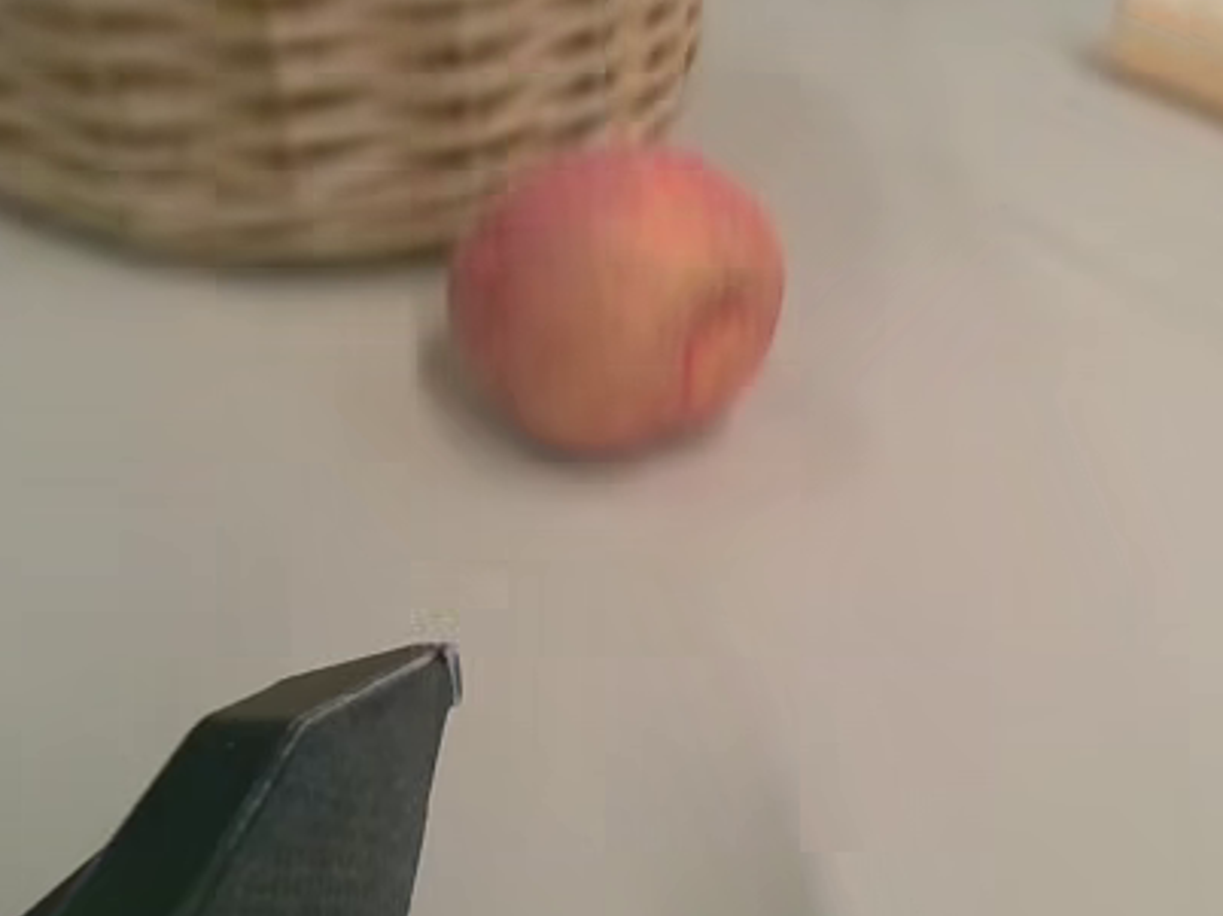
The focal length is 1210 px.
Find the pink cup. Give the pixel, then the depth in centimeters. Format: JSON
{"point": null, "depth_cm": null}
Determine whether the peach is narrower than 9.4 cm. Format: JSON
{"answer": true}
